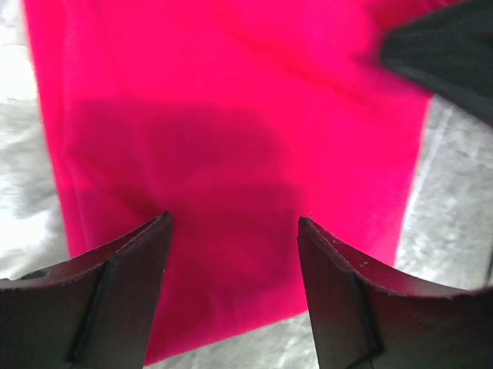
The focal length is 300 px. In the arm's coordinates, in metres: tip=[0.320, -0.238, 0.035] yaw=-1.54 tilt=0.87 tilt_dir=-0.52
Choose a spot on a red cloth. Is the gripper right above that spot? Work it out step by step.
Red cloth: at (243, 117)
Spot straight below the gripper: (216, 213)
Error right in the image ≈ 0.016 m
Error up in the image ≈ 0.052 m
Image right, in the arm's axes = (cos(yaw), sin(yaw)) = (cos(-1.54), sin(-1.54)) = (0.031, -1.000)
Image up, in the arm's axes = (-sin(yaw), cos(yaw)) = (1.000, 0.031)
Move = error right · image right + error up · image up = 0.016 · (0.031, -1.000) + 0.052 · (1.000, 0.031) = (0.052, -0.014) m
Target = tip + move = (0.320, -0.238) + (0.052, -0.014) = (0.372, -0.252) m
Length of the move = √(0.052² + (-0.014)²) = 0.054 m
Lined up (within 0.02 m)? 0.054 ≥ 0.02, so no
